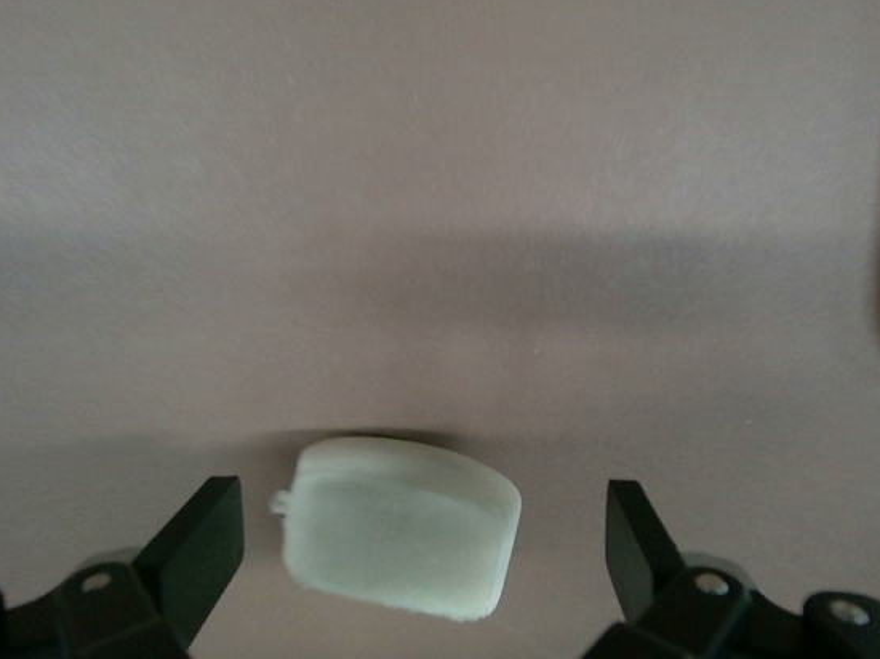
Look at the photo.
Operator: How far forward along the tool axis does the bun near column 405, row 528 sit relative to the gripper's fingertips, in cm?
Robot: 1.5
